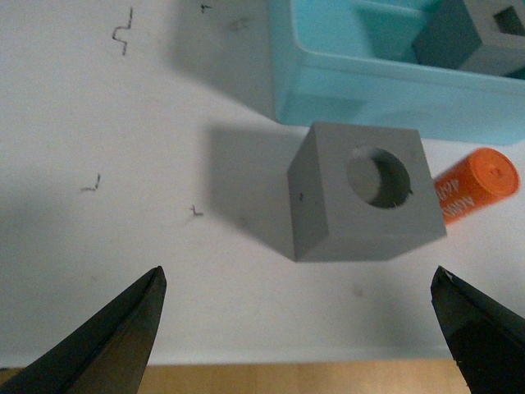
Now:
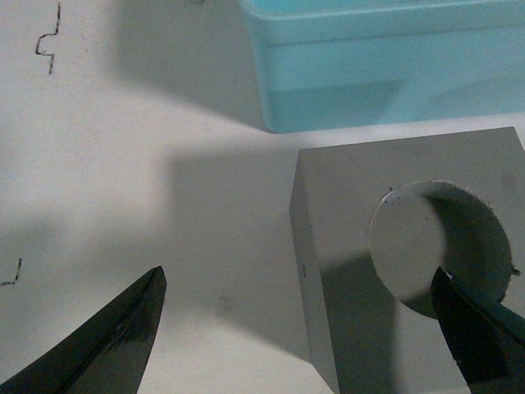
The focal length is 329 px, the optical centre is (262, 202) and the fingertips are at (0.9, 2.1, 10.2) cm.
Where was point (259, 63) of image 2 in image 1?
[290, 75]
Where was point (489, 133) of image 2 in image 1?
[406, 130]
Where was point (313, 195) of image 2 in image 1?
[320, 143]
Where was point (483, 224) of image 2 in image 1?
[398, 171]
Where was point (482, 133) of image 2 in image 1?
[403, 130]
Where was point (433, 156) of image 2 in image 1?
[379, 136]
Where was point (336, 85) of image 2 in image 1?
[330, 97]
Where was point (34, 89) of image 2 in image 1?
[111, 63]
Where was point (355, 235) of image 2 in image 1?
[339, 165]
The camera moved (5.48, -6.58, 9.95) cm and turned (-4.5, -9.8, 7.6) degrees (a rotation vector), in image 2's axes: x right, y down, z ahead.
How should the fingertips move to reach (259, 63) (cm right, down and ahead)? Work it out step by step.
In image 1: (290, 75)
Lens distortion: small
With the camera's turn undone = (290, 75) rotated by (4.5, 9.8, -7.6) degrees = (330, 34)
Disparity in x = 330 - 259 = 71 px
Pixels from centre = 330 - 262 = 68 px
Depth = (focal length · move right - pixels from centre · move ahead) / disparity = (329 · 5.48 - 68 · 9.95) / 71 = (1802.92 - 676.6) / 71 = 1126.32 / 71 = 15.9 cm
Right of the camera = (x - centre x) · depth / focal length = (259 - 262) · 15.9 / 329 = -0.1 cm
Down from the camera = (y - centre y) · depth / focal length = (63 - 202) · 15.9 / 329 = -6.7 cm
From the fingertips = (right, down, depth) - fingertips = (-0.1, -6.7, 15.9) - (0.9, 2.1, 10.2) = (-1.0, -8.8, 5.7) cm
Would the fingertips close on that exact spot? no
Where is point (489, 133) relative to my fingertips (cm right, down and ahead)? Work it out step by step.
In image 1: (406, 130)
Lens distortion: small
With the camera's turn undone = (406, 130) rotated by (4.5, 9.8, -7.6) degrees = (469, 69)
Disparity in y = 69 - 133 = -64 px
Pixels from centre = 69 - 202 = -133 px
Depth = (focal length · move down - pixels from centre · move ahead) / disparity = (329 · (-6.58) - (-133) · 9.95) / (-64) = (-2164.82 - (-1323.35)) / (-64) = -841.47 / (-64) = 13.1 cm
Right of the camera ≈ 9.2 cm
Down from the camera ≈ -2.8 cm
From the fingertips = (right, down, depth) - fingertips = (9.2, -2.8, 13.1) - (0.9, 2.1, 10.2) = (8.3, -4.9, 2.9) cm
Would the fingertips close on that exact spot? no
